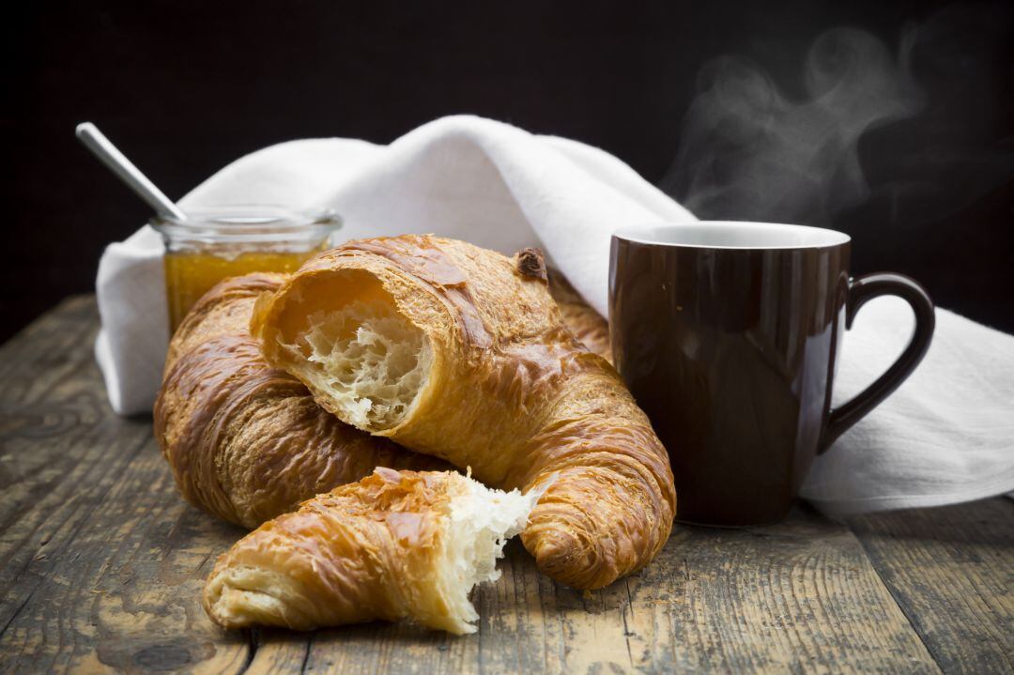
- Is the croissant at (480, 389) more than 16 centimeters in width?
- no
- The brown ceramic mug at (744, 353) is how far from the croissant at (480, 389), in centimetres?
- 8.8 centimeters
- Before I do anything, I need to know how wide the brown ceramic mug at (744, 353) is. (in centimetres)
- 10.1 centimeters
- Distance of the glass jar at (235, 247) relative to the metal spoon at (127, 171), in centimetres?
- 5.3 centimeters
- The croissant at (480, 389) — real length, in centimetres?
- 14.4 centimeters
